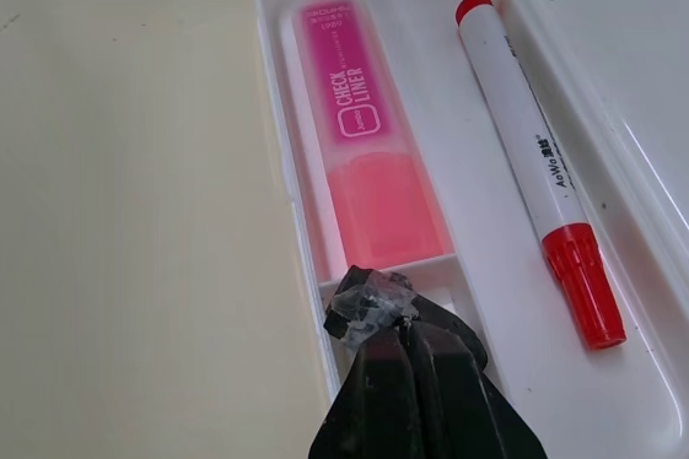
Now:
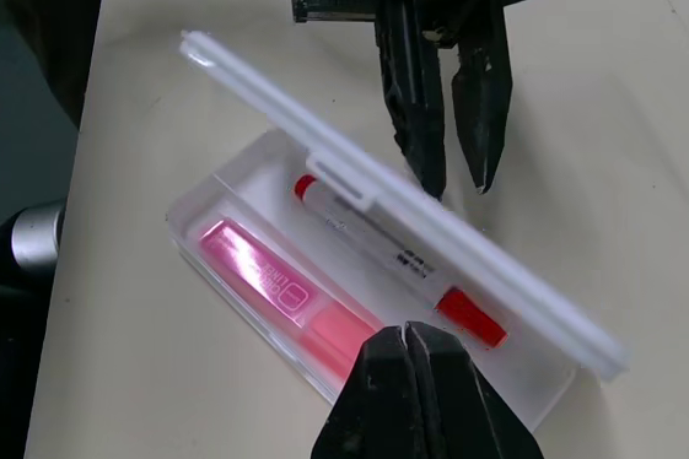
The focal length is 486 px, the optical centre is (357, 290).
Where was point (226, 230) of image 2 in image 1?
moved
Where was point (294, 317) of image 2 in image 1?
moved
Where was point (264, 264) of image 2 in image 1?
moved
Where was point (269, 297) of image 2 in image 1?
moved
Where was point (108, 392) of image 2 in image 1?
out of view
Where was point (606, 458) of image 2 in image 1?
out of view
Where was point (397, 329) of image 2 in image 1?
on the gripper
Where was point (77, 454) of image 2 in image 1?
out of view
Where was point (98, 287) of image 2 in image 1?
out of view
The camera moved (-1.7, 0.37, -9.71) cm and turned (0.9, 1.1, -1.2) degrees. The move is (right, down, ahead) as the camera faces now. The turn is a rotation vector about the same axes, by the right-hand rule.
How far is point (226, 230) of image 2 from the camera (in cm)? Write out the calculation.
In image 1: it moved, so can't triangulate
Estimated depth: about 24.1 cm
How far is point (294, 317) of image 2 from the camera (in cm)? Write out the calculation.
In image 1: it moved, so can't triangulate
Estimated depth: about 21.8 cm
